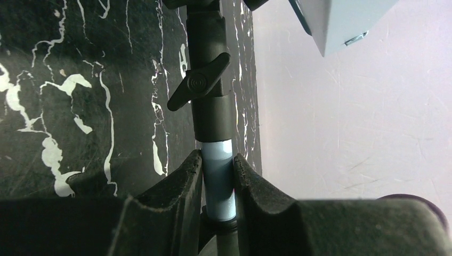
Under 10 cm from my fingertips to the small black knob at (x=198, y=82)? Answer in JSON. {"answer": true}
